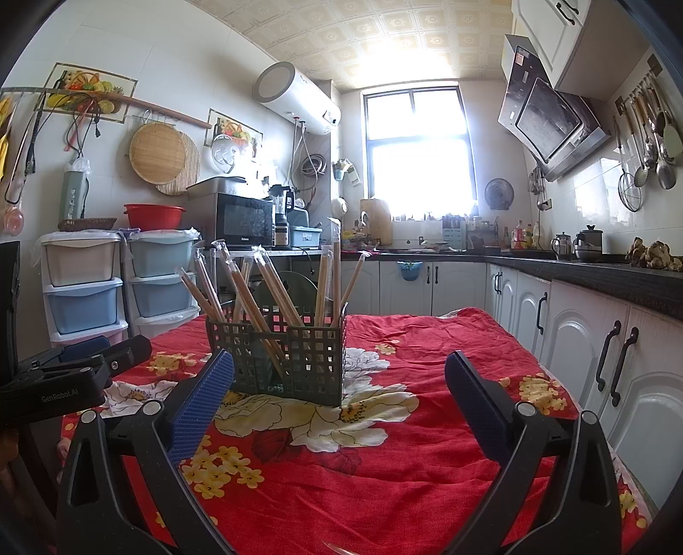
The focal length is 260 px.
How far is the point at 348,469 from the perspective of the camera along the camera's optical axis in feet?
0.616

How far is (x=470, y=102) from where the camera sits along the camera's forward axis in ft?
6.664

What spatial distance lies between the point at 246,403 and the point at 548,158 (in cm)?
197.5

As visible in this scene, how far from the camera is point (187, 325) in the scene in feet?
1.932

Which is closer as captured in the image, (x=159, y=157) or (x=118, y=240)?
(x=118, y=240)

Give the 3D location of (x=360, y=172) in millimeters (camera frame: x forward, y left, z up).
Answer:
(2578, -222, 1137)

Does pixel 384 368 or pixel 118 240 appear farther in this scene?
pixel 118 240

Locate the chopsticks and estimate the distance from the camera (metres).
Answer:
[273, 286], 0.287 metres

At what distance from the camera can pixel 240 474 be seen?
170mm

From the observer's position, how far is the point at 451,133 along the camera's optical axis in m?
2.242

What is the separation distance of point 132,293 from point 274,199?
3.587 ft

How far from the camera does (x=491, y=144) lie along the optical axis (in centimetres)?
200.5

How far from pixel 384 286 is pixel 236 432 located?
1.843m

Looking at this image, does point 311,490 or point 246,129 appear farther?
point 246,129

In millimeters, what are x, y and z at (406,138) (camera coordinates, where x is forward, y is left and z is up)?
(2447, -716, 1523)

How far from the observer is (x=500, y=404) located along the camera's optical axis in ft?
0.212

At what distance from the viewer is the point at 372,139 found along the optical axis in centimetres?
259.8

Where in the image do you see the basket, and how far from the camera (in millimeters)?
(312, 363), 294 millimeters

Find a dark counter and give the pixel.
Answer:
[598, 273]

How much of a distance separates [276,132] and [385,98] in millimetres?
1463
